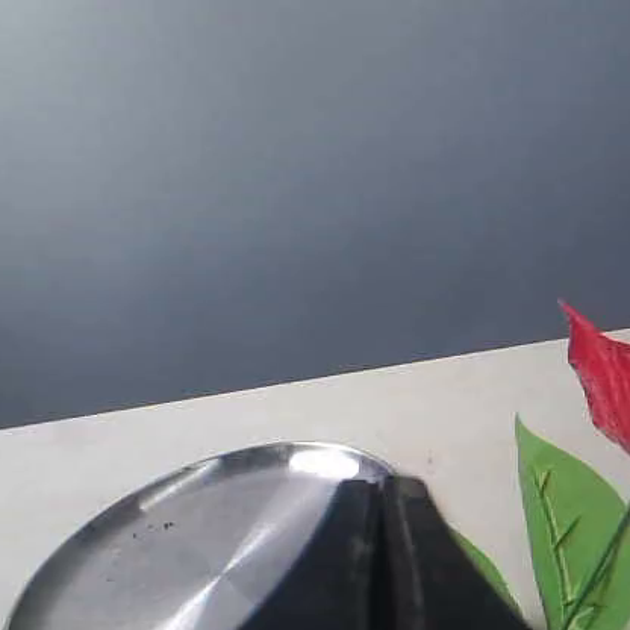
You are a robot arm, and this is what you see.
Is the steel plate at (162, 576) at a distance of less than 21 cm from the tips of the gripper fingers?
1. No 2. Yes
1. No
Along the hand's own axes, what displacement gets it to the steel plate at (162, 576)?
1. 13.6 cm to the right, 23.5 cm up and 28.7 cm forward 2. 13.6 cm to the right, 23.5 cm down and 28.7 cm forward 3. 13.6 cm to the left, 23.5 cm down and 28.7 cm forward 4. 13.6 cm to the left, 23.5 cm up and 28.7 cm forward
3. 13.6 cm to the left, 23.5 cm down and 28.7 cm forward
